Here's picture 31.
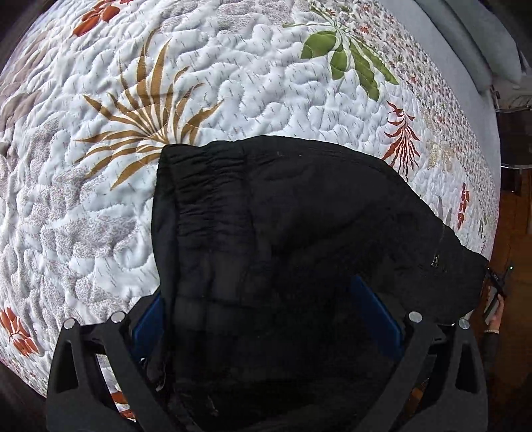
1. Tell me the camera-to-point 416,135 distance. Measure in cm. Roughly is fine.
roughly 20 cm
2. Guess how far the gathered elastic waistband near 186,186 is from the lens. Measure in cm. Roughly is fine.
roughly 11 cm
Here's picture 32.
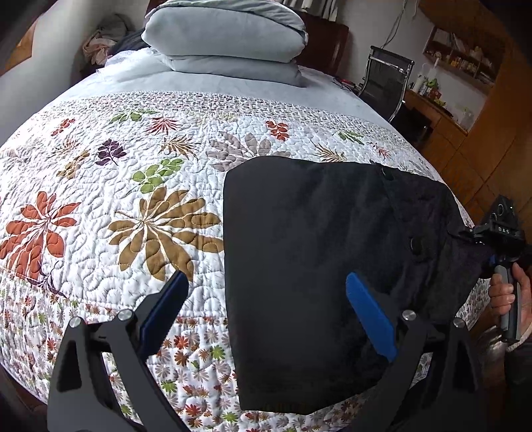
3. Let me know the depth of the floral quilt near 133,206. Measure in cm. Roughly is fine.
roughly 22 cm
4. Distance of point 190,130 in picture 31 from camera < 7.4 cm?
nope
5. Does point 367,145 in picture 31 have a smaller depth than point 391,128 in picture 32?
yep
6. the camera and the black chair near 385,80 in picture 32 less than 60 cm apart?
nope
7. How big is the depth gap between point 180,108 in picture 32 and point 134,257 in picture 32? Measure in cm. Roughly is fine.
roughly 27 cm
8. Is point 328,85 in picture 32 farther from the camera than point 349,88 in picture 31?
yep
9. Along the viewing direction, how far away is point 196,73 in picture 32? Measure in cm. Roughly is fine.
roughly 68 cm
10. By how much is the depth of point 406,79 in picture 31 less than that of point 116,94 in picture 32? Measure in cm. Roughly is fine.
26 cm
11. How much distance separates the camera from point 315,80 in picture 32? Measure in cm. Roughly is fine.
roughly 105 cm
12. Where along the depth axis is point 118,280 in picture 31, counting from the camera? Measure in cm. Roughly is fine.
roughly 10 cm
